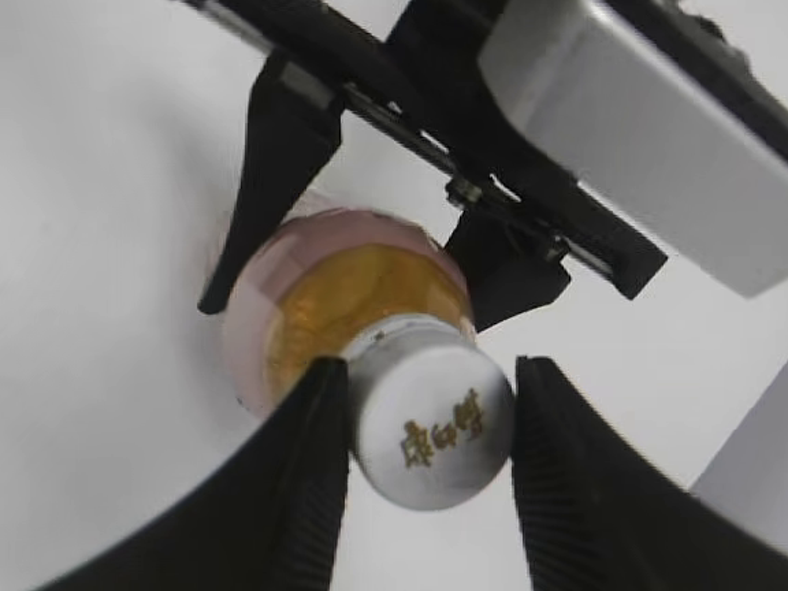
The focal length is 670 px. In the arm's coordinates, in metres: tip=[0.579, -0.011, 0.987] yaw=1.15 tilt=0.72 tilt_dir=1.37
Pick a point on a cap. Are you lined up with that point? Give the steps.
Cap: pixel (432, 428)
Spot straight below the gripper: (434, 414)
Gap right in the image ~ -0.003 m
Gap up in the image ~ -0.001 m
Image right, in the arm's axes = (cos(yaw), sin(yaw)) = (cos(1.15), sin(1.15)) = (0.408, 0.913)
Image up, in the arm's axes = (-sin(yaw), cos(yaw)) = (-0.913, 0.408)
Move = gap right * image right + gap up * image up = -0.003 * (0.408, 0.913) + (-0.001) * (-0.913, 0.408) = (0.000, -0.003) m
New position = tip + move = (0.579, -0.011) + (0.000, -0.003) = (0.579, -0.014) m
Length of the move = sqrt(0.000**2 + (-0.003)**2) = 0.003 m
Lined up (within 0.02 m)? 0.003 < 0.02, so yes
